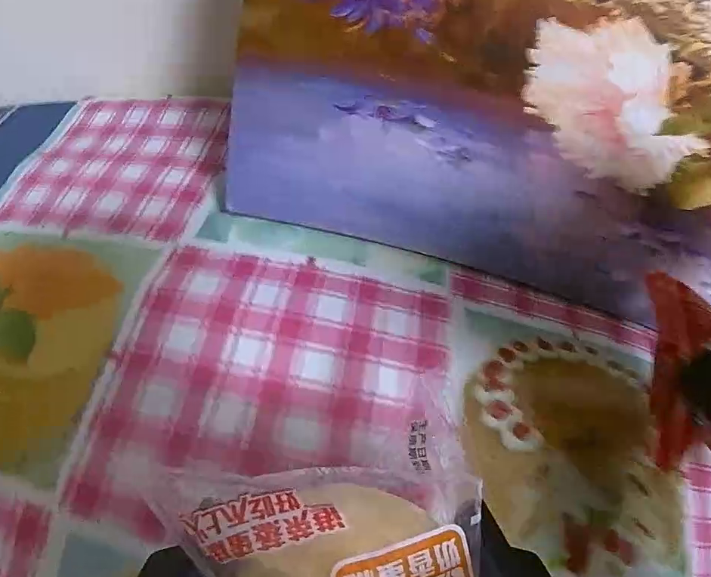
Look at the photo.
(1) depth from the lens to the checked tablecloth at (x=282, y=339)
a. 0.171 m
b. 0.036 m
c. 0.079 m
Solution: a. 0.171 m
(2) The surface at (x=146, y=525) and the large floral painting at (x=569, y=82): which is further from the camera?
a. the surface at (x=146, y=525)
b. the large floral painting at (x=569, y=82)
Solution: b. the large floral painting at (x=569, y=82)
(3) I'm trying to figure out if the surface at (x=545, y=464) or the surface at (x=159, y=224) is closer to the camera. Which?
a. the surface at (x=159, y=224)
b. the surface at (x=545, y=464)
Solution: b. the surface at (x=545, y=464)
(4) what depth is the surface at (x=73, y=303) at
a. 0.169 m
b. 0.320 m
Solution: a. 0.169 m
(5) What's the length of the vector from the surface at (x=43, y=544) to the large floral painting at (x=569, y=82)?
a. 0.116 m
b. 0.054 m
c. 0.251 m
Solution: c. 0.251 m
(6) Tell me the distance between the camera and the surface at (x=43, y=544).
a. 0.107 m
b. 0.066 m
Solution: a. 0.107 m
